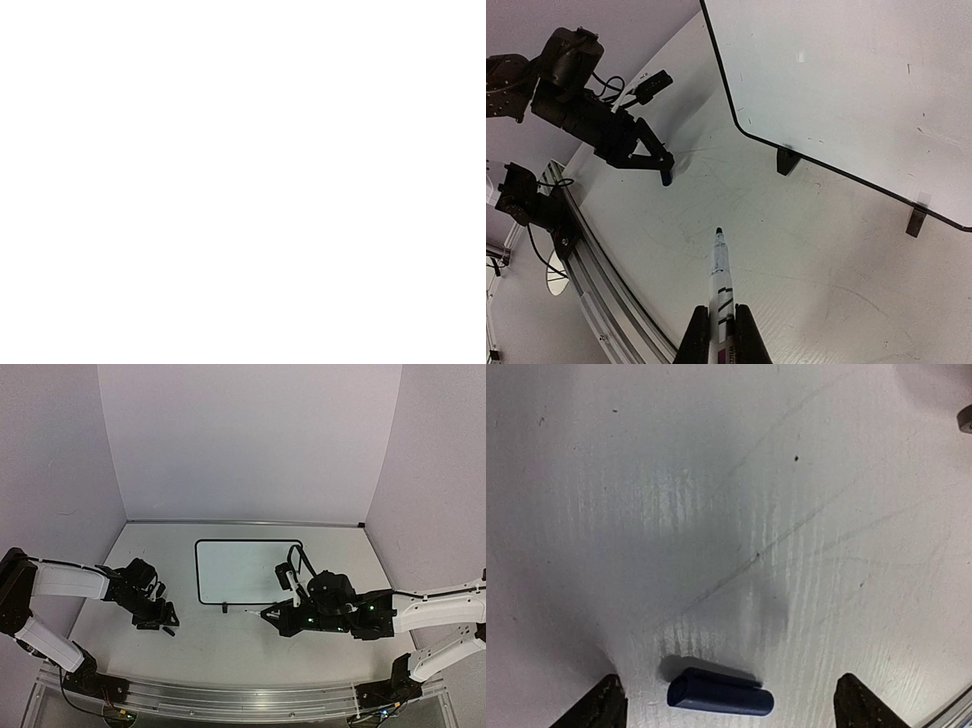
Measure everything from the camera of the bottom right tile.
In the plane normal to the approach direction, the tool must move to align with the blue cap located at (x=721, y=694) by 0 centimetres to the left and 1 centimetre down.
